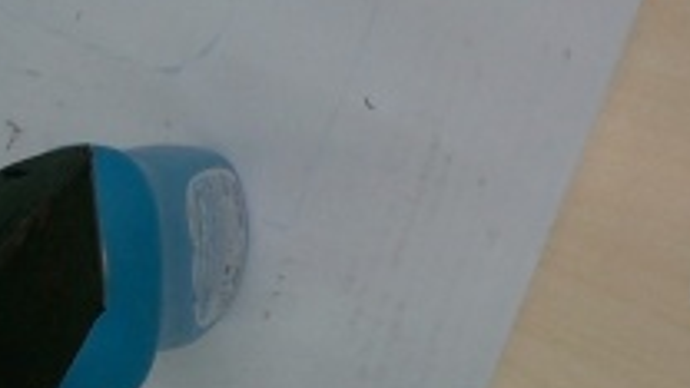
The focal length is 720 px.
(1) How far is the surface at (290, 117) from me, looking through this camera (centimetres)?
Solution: Approx. 37.5 centimetres
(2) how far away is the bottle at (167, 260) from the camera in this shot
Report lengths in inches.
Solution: Approx. 9.4 inches
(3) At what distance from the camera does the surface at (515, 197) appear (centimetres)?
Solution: Approx. 37.2 centimetres
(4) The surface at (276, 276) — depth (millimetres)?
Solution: Approx. 378 millimetres
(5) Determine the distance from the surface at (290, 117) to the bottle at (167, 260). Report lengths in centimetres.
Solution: Approx. 15.2 centimetres
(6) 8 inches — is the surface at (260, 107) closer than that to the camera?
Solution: No
